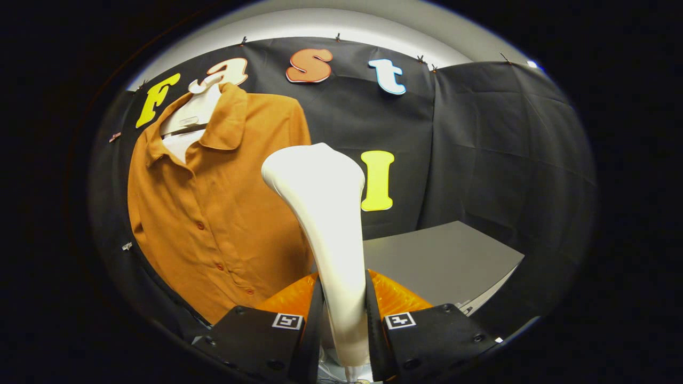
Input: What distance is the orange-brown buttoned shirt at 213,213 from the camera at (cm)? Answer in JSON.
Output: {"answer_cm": 22.7}
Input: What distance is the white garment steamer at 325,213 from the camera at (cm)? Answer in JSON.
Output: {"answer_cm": 11.2}
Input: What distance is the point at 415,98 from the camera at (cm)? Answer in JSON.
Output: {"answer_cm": 77.9}
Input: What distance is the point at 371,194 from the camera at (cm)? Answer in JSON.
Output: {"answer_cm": 85.3}
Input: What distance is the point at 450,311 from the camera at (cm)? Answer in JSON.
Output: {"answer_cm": 5.7}
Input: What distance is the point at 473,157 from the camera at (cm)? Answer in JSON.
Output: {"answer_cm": 73.9}
